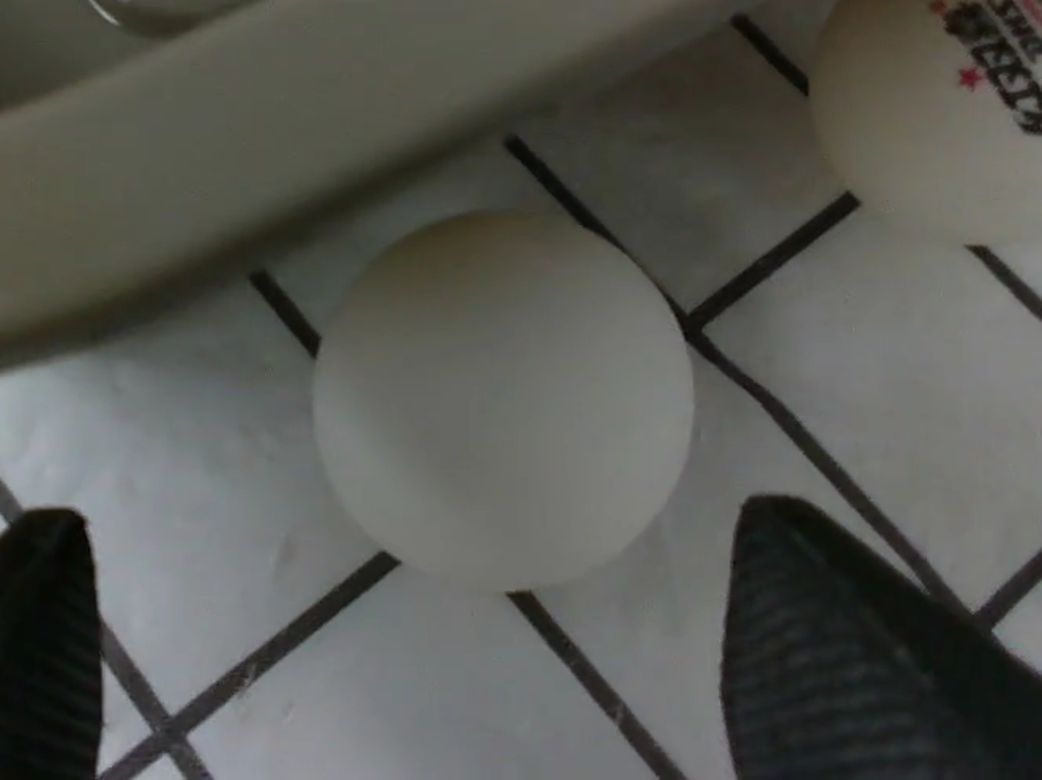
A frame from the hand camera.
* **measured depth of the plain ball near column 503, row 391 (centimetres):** 14
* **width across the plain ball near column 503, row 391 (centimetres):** 4
